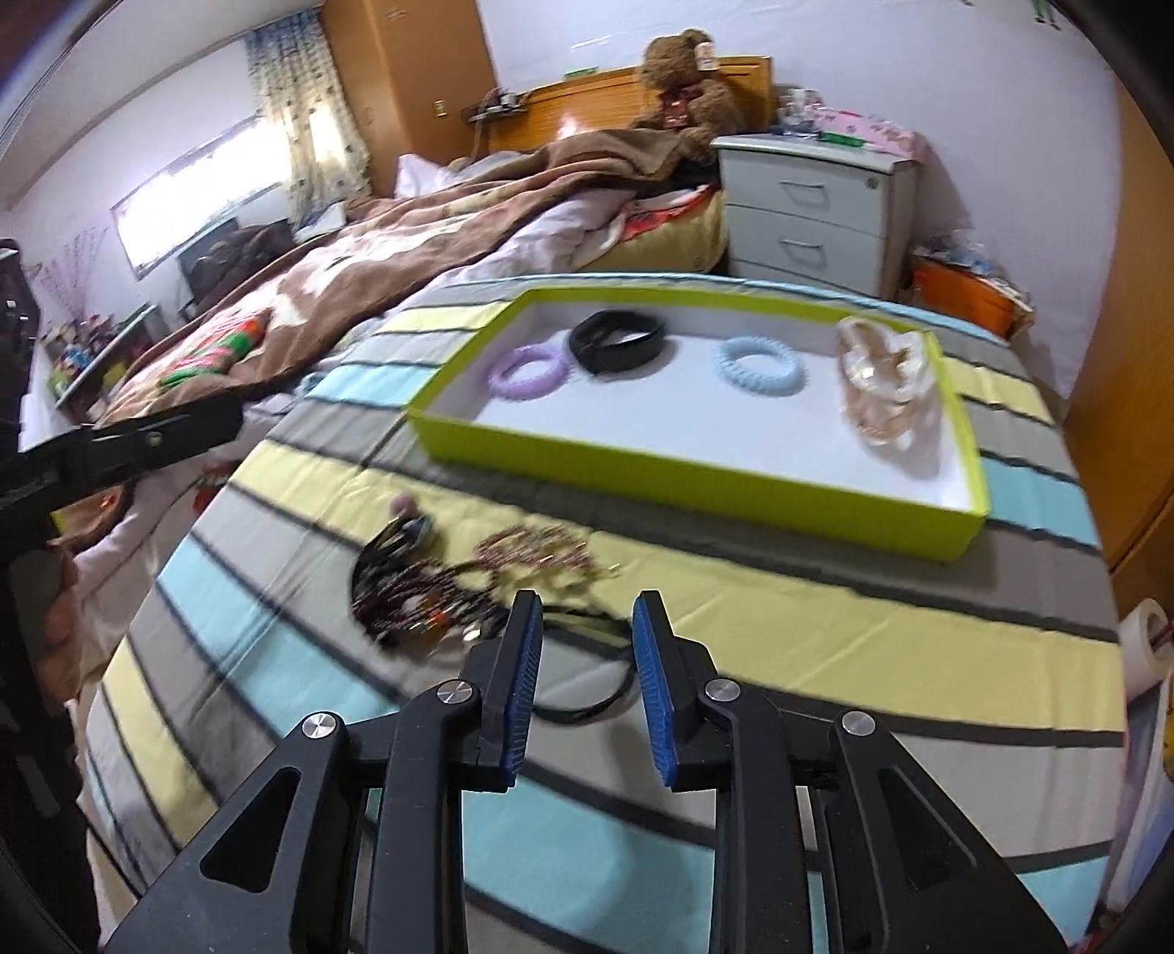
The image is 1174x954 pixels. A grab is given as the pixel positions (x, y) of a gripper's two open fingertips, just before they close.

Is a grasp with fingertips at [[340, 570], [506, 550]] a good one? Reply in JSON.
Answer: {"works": false, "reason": "slips"}

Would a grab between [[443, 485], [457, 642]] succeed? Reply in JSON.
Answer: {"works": false, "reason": "slips"}

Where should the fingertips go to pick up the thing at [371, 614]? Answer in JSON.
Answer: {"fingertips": [[361, 654], [418, 494]]}

